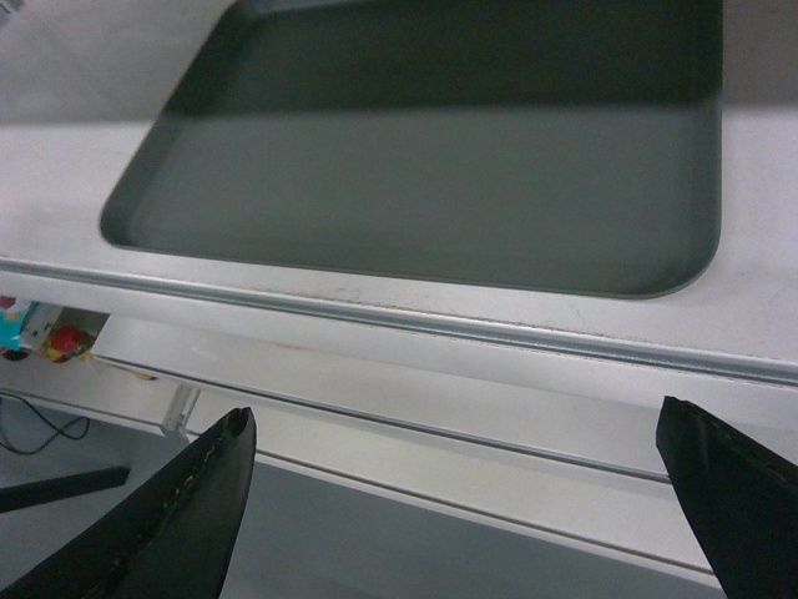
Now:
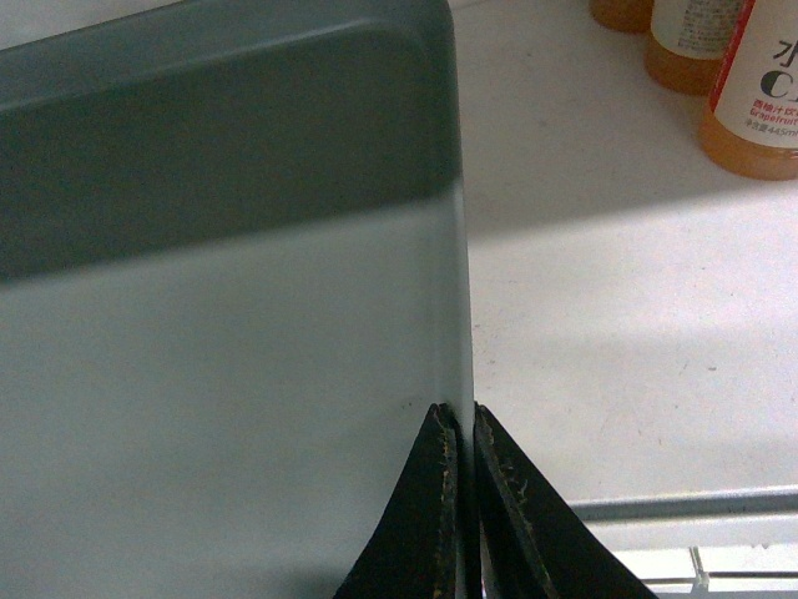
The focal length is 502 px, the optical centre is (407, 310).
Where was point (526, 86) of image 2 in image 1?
out of view
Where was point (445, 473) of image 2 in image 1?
on the gripper
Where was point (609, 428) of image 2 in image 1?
[776, 309]
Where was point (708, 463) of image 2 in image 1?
out of view
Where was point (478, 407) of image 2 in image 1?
on the gripper
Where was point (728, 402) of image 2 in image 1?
out of view
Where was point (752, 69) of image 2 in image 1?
out of view
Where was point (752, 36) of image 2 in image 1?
out of view
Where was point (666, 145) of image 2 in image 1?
out of view
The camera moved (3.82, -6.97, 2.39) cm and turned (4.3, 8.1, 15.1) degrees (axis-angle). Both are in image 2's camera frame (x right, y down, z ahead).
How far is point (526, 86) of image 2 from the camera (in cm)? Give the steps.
In image 1: out of view, so can't triangulate
Depth ≈ 32.4 cm
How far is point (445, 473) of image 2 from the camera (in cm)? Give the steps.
In image 1: it moves with the camera, so can't triangulate
Depth ≈ 7.8 cm
